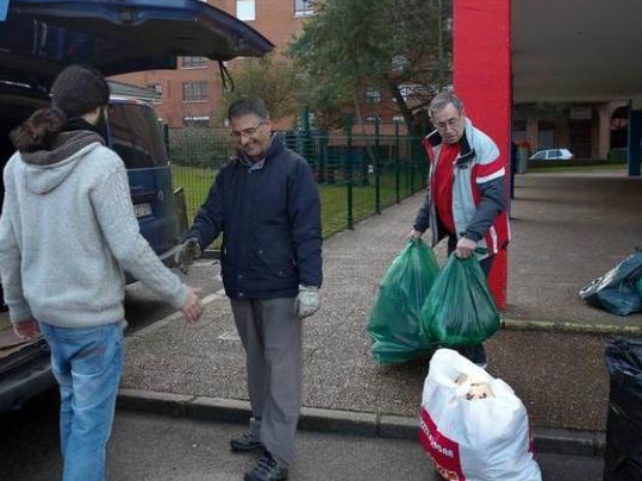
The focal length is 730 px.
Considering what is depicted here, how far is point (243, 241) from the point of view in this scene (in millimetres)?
3353

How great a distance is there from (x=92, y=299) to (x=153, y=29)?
1.76 m

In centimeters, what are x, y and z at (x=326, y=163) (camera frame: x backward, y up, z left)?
(-1463, 155, -12)

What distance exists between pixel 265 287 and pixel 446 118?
1764 millimetres

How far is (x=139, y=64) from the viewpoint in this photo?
4.80 metres

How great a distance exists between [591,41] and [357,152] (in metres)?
4.97

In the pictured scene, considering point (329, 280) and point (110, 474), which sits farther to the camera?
point (329, 280)

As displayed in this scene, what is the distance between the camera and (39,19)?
3491 millimetres

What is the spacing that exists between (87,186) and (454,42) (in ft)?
13.6

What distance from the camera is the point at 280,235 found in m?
3.33

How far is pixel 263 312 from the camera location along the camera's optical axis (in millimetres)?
3406

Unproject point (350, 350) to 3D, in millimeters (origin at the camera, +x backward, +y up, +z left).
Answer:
(-5384, -808, -216)

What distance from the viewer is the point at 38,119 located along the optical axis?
8.56 feet

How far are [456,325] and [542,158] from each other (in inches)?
1703

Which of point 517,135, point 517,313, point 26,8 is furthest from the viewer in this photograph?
point 517,135

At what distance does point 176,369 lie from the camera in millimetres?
4973

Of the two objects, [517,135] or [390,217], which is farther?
[517,135]

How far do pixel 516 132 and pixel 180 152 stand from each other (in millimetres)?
46968

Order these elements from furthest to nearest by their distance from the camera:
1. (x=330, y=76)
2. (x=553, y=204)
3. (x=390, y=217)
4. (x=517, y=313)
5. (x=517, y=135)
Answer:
(x=517, y=135) > (x=330, y=76) > (x=553, y=204) > (x=390, y=217) > (x=517, y=313)

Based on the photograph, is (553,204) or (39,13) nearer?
(39,13)

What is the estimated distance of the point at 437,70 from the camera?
99.7ft

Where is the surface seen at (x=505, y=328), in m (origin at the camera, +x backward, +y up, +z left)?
(-5.83, -0.69, -1.45)

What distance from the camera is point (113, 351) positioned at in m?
2.81
